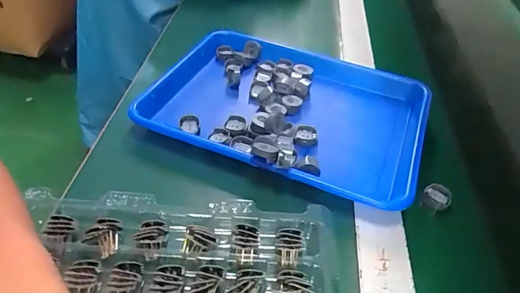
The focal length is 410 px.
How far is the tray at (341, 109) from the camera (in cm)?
52.7
